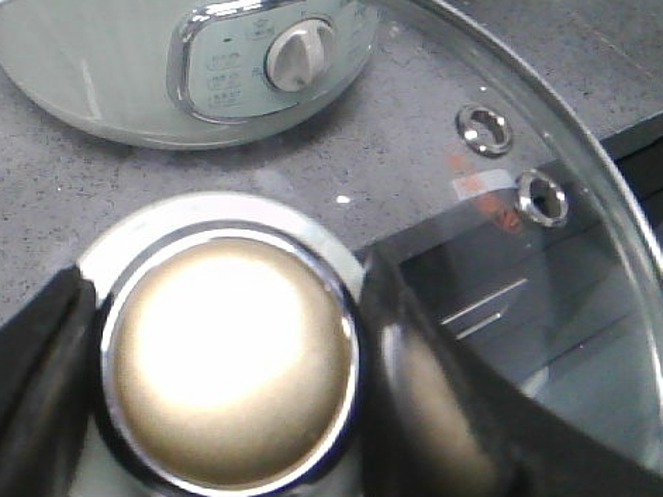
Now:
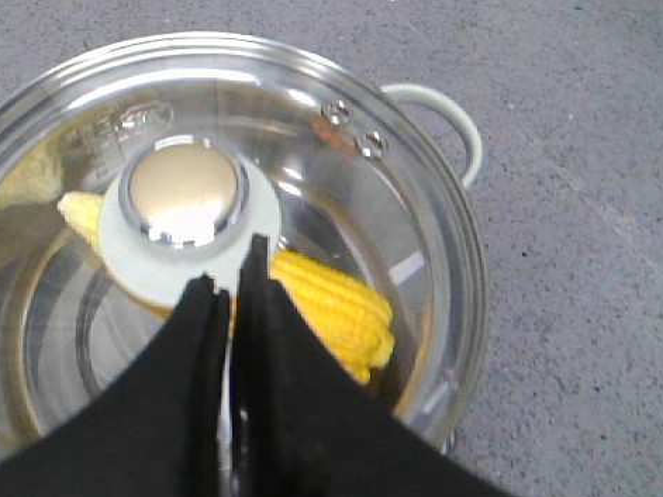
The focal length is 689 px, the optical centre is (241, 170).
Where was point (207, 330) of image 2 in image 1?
on the gripper
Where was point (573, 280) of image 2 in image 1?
[504, 20]
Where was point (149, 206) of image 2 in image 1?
out of view
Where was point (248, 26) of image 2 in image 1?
out of view
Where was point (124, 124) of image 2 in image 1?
out of view
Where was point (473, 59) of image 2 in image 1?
out of view
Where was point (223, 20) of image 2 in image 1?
out of view
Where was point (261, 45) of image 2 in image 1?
out of view
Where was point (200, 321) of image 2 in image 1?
on the gripper
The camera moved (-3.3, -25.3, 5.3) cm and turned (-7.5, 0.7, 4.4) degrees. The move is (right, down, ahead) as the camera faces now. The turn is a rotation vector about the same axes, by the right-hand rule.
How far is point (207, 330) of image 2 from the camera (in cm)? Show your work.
In image 1: it moves with the camera, so can't triangulate
Depth by eye ≈ 9.7 cm
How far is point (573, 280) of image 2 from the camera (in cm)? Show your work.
In image 1: (504, 20)
Lens distortion: small
Without the rotation = (504, 20) rotated by (7.5, -0.7, -4.4) degrees = (489, -97)
Parallax in y = -97 − 280 = -377 px
Pixels from centre = -97 − 170 = -267 px
Depth = (focal length × move down − pixels from centre × move ahead) ÷ parallax = (689 × (-25.3) − (-267) × 5.3) ÷ (-377) = (-17431.7 − (-1415.1)) ÷ (-377) = -16016.6 ÷ (-377) = 42.5 cm
